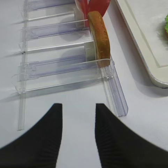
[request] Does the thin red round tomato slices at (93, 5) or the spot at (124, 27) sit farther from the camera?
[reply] That's the spot at (124, 27).
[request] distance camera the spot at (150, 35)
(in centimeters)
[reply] Estimated at 33.8 cm.
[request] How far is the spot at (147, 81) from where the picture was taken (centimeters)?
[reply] About 30.4 cm.
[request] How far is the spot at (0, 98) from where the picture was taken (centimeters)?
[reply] Roughly 30.4 cm from the viewpoint.
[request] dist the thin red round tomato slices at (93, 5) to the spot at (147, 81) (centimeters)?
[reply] Looks like 16.5 cm.
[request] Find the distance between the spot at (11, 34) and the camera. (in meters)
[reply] 0.371 m or so.
